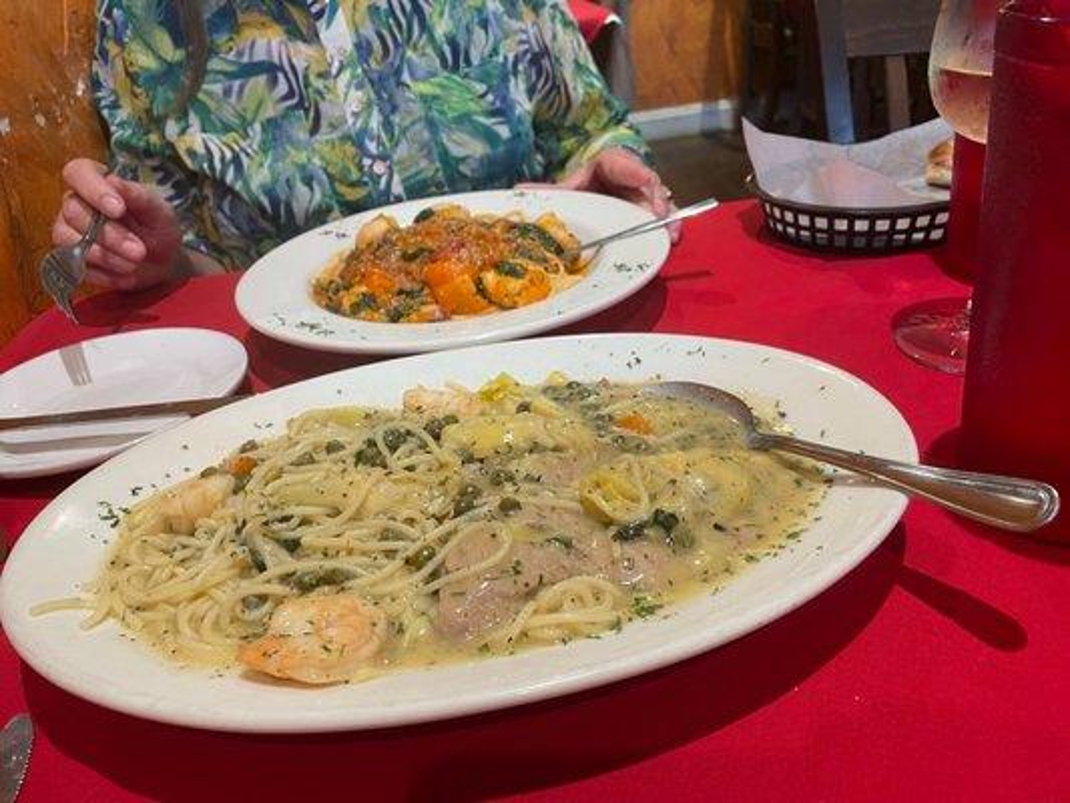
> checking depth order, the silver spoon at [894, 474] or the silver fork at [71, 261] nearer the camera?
The silver spoon.
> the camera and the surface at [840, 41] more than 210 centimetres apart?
No.
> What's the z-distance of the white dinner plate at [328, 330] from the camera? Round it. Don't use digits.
Eighty-eight centimetres.
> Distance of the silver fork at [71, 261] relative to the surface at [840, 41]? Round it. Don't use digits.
Sixty-one centimetres.
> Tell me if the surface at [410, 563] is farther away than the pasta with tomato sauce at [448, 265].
No.
